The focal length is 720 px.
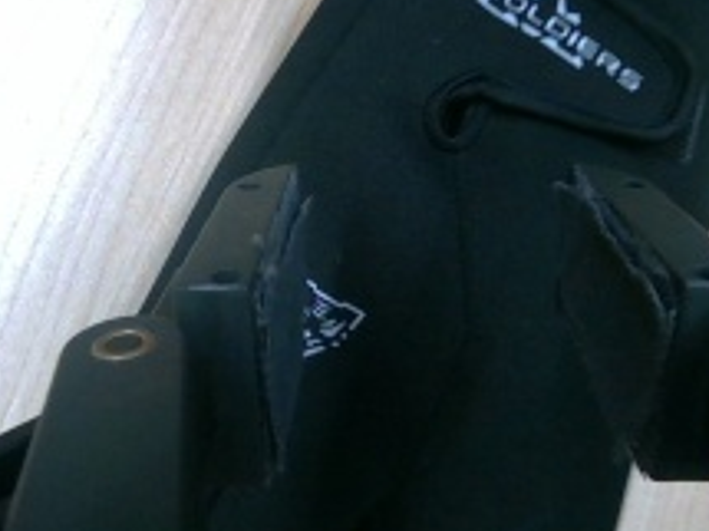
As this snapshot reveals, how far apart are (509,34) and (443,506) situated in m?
0.098

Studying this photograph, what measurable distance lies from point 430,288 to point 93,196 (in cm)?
7.5

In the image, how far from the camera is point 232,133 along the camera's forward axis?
0.540ft

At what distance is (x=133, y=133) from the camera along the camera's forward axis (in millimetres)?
162

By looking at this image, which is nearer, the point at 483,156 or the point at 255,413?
the point at 255,413

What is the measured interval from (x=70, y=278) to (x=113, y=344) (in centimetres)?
8.5

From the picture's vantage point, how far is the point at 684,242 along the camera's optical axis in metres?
0.083

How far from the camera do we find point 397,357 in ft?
0.476

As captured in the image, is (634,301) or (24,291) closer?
(634,301)

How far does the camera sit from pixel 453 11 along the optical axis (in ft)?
0.492

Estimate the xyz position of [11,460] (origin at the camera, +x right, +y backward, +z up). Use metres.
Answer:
(-0.034, -0.073, -0.019)

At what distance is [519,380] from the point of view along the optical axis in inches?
5.73

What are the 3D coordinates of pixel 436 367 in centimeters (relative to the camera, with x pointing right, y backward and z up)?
(1.7, -14.6, -2.1)

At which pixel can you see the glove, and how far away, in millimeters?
(499,90), 148 millimeters

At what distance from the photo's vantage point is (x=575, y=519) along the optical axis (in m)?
0.148

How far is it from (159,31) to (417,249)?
0.080 m

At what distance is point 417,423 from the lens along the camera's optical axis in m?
0.144
